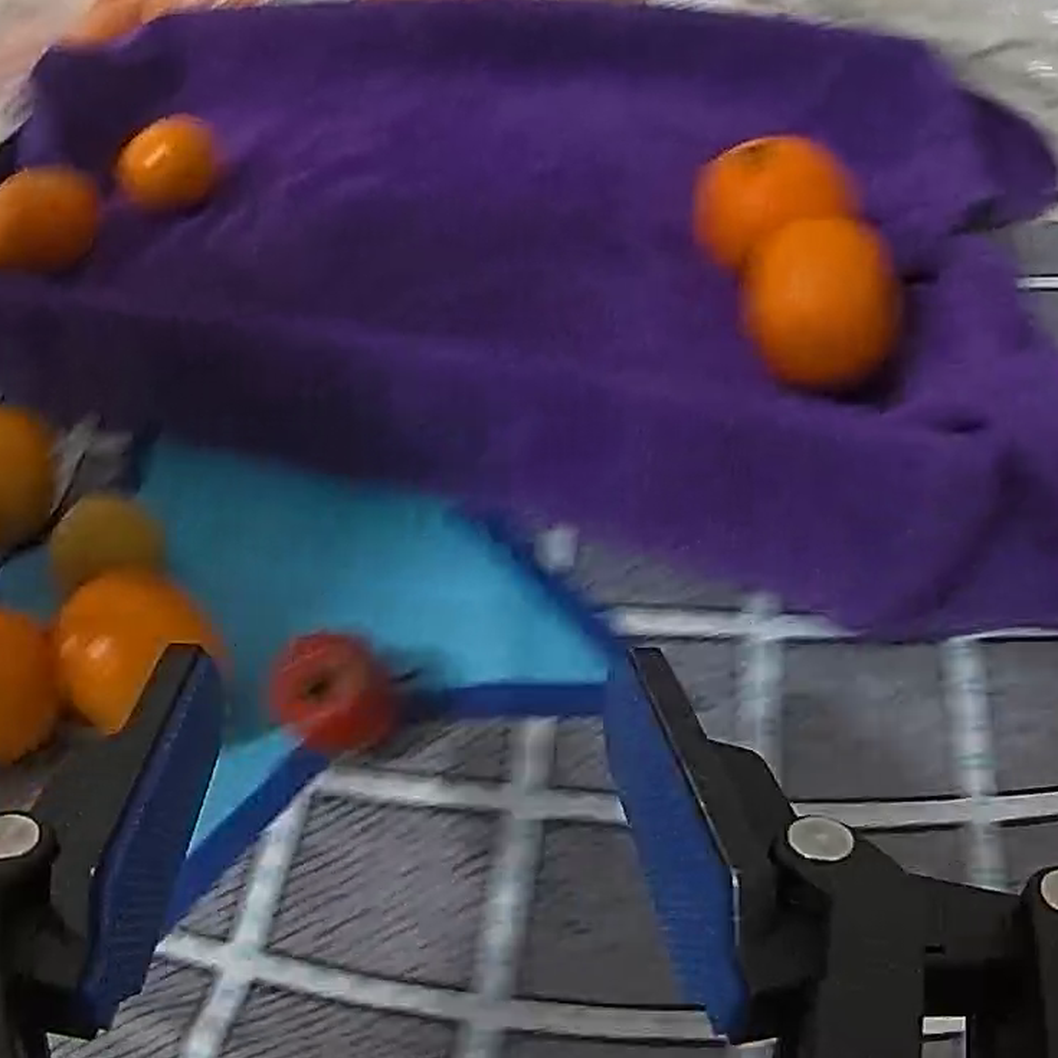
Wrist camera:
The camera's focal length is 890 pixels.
Would lifting the small red fruit seen at x=333, y=688 straight up in the picture leave it on the right side of the image?

no

Which side of the small red fruit seen at x=333, y=688 would you tap to send it toward the middle of the picture, right or left?

left

